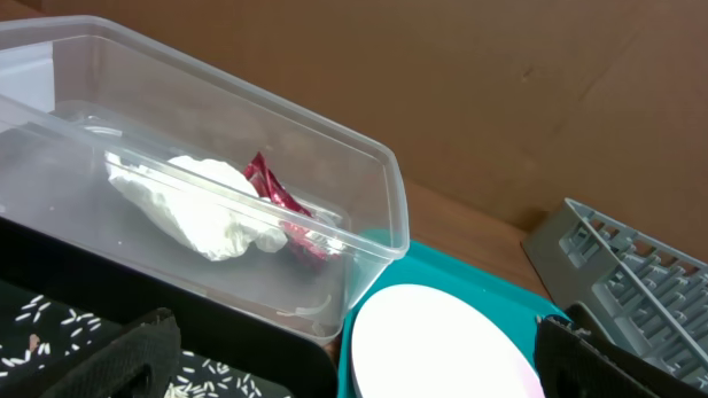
**Depth to the spot at pixel x=127, y=255, please.
Options: 10.1 in | 5.4 in | 2.9 in | 1.6 in**
10.1 in

**what is distance between the spot at pixel x=284, y=124 and the spot at pixel x=149, y=348
Options: 12.6 in | 8.0 in | 5.1 in**
12.6 in

**Which sits further from the lens, the spot at pixel x=316, y=289 or the spot at pixel x=177, y=12?
Options: the spot at pixel x=316, y=289 | the spot at pixel x=177, y=12**
the spot at pixel x=177, y=12

**Which one's nearer, the spot at pixel x=196, y=305 or the spot at pixel x=383, y=235?
Options: the spot at pixel x=383, y=235 | the spot at pixel x=196, y=305**
the spot at pixel x=196, y=305

**the spot at pixel x=149, y=348 further than 5 in from cam
Options: No | Yes**
No

